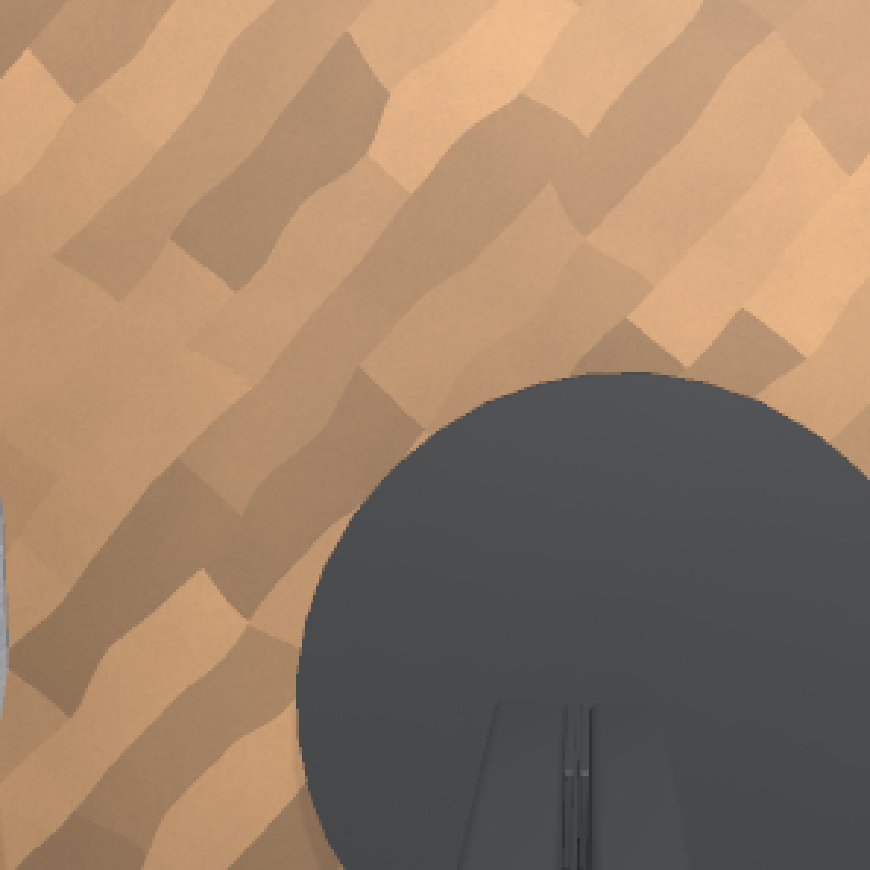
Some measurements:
Operator: In the wrist-mounted camera's picture, how far above or below the tool's aim does the coaster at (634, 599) appear? Tell me briefly.
Robot: Should be 1.4 centimetres up.
Operator: Is the spot at (707, 24) on the gripper's line, within 4 centimetres? (yes/no)
Robot: No
Operator: Give the horizontal offset in the image from the fingertips to the coaster. Tell me briefly.
Robot: 0.8 centimetres right.
Operator: In this image, is the spot at (229, 599) less than 4 centimetres from the tips of the fingers? (yes/no)
Robot: No
